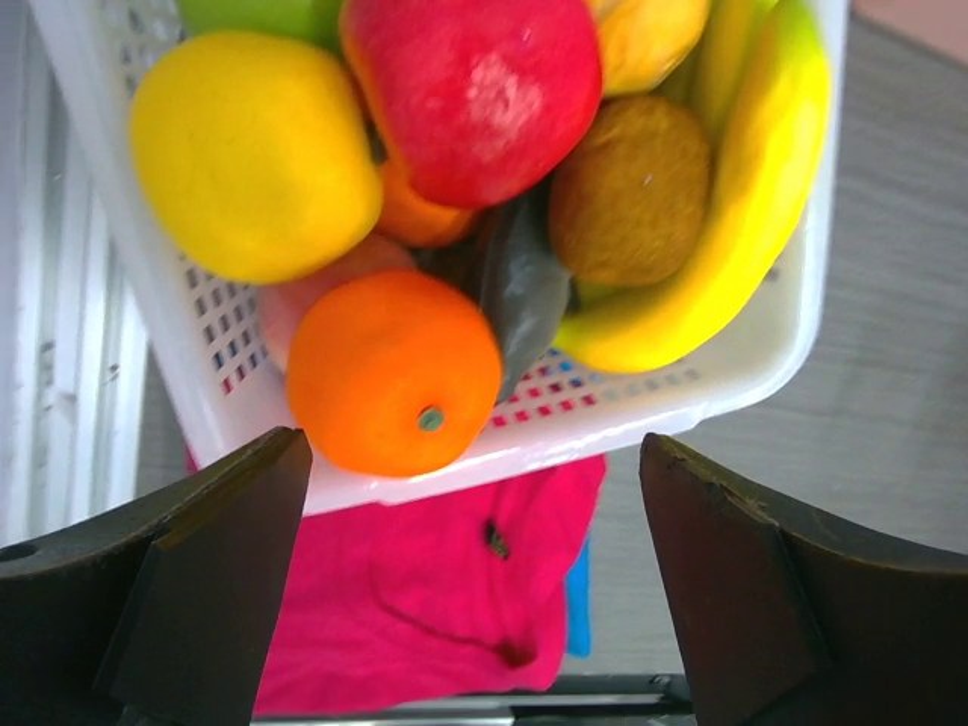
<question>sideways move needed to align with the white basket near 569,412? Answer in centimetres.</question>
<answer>right 4.0</answer>
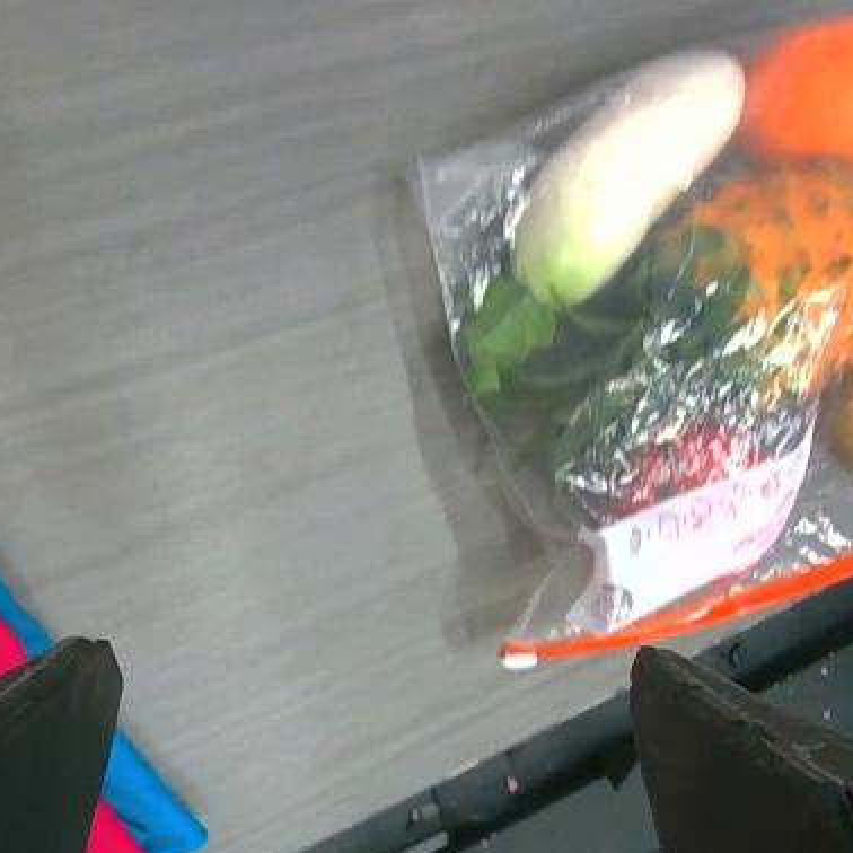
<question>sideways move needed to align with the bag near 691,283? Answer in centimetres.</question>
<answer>right 12.8</answer>
